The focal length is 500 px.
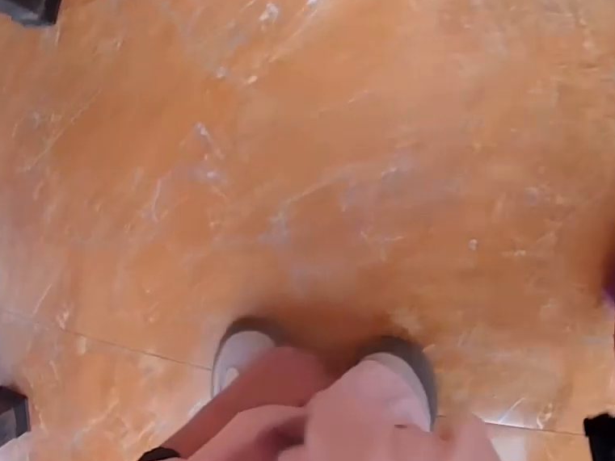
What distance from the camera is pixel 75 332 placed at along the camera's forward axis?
575 mm

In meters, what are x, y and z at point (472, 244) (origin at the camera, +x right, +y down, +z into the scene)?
(0.172, 0.014, 0.502)

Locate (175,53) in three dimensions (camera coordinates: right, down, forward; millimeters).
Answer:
(-152, -206, 534)

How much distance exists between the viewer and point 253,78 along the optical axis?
20.64 inches

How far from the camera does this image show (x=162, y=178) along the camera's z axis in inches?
21.39

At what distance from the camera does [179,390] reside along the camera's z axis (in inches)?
21.99

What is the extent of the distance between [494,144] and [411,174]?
0.095 meters

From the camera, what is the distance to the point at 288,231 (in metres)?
0.524

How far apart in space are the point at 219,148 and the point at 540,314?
15.57 inches

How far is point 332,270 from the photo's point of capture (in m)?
0.521

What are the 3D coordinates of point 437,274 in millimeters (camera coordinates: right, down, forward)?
(137, 46, 511)

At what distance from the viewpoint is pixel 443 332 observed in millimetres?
510

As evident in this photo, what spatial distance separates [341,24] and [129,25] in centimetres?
25.4

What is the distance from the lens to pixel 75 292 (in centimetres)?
57.0

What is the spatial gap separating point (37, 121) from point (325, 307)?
431mm

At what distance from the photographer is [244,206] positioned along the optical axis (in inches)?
20.87
